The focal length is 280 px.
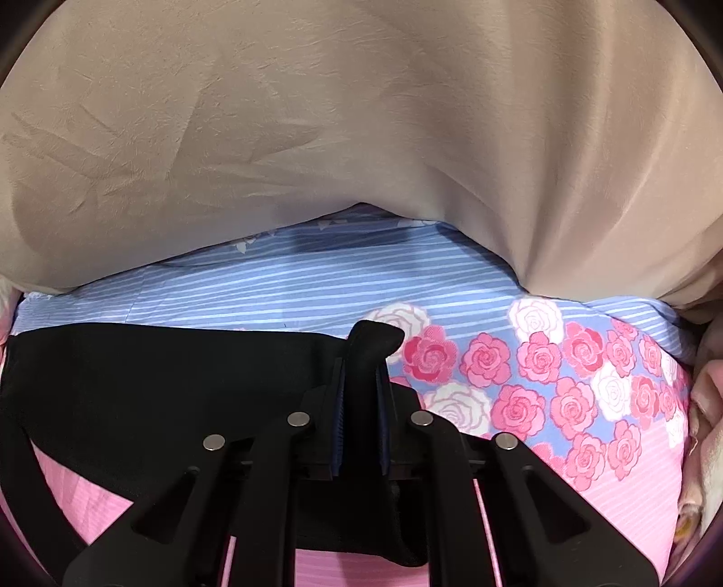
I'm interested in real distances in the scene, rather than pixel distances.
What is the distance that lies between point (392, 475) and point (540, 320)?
129 millimetres

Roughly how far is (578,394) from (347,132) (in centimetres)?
17.1

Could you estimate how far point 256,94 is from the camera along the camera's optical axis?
67 millimetres

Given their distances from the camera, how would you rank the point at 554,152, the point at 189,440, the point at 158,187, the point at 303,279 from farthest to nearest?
the point at 303,279
the point at 189,440
the point at 158,187
the point at 554,152

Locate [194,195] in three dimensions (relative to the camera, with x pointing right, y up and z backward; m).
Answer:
(-0.074, 0.044, -0.103)

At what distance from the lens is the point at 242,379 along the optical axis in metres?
0.139

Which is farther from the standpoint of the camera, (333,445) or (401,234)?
(401,234)

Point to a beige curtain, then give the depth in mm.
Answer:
[362,136], 90 mm

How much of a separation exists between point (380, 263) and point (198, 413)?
143mm

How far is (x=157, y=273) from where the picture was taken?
0.689 feet

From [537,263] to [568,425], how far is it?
0.294 feet

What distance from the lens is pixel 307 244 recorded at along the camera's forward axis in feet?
0.629

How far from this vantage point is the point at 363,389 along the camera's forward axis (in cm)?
11.1

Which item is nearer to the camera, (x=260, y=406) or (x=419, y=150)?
(x=419, y=150)

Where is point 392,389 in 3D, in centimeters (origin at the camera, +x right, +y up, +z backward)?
(1.1, -3.3, -9.2)

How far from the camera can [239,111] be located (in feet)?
0.233

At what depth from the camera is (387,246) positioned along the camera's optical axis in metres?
0.181

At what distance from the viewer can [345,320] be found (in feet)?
0.525
